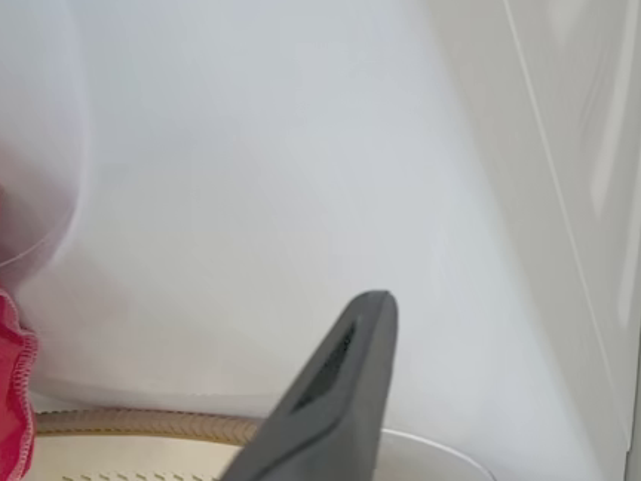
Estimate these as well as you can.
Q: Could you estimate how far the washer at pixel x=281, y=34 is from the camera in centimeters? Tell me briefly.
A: 18.2 cm.
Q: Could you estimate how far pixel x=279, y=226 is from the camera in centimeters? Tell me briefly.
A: 24.3 cm.
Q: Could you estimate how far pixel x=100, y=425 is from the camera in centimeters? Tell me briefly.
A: 42.0 cm.
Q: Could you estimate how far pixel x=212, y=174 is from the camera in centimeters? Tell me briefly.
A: 23.3 cm.
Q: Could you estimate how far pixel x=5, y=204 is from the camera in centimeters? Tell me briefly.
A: 31.5 cm.
